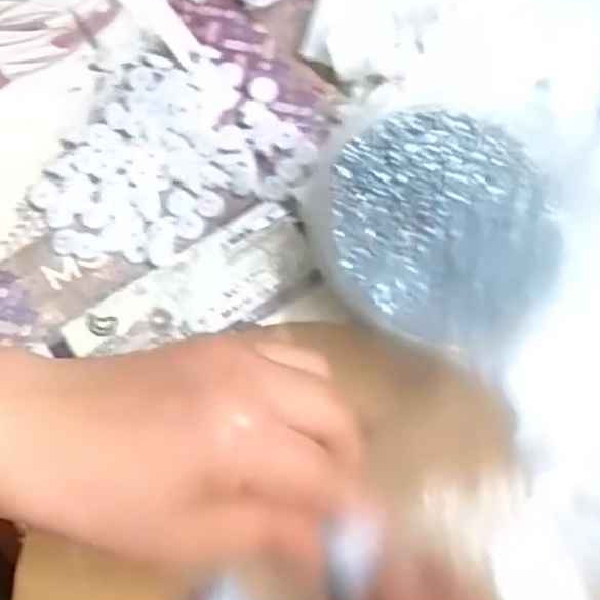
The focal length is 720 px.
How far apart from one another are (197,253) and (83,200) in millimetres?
58

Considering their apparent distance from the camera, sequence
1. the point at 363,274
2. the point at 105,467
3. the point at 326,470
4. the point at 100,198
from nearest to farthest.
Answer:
the point at 105,467 → the point at 326,470 → the point at 363,274 → the point at 100,198

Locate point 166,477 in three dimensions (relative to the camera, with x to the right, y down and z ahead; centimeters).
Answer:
(-4.1, 5.4, 21.8)

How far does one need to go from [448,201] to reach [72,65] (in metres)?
0.19

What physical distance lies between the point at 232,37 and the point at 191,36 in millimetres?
20

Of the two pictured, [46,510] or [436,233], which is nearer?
[46,510]

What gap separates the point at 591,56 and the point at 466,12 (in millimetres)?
60

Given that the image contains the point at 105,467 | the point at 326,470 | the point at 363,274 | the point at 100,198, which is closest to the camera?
the point at 105,467

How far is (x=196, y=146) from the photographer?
1.083ft

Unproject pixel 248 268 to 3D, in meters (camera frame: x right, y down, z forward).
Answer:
(-0.023, -0.014, 0.322)

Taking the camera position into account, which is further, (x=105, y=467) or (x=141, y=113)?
(x=141, y=113)

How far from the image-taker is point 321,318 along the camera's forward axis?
12.59 inches

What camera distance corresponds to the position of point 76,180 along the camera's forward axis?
0.32 meters

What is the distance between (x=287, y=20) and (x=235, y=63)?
1.44 inches

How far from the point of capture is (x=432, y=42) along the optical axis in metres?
0.34

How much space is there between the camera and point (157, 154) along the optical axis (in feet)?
1.07

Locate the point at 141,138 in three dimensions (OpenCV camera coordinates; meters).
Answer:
(-0.074, -0.075, 0.329)

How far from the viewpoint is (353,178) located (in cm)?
28.6

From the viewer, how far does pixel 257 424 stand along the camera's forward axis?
0.717ft

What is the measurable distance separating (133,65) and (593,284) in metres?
0.24

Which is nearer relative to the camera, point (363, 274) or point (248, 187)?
point (363, 274)

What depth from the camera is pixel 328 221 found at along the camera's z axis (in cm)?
28.2

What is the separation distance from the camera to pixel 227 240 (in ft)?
1.06
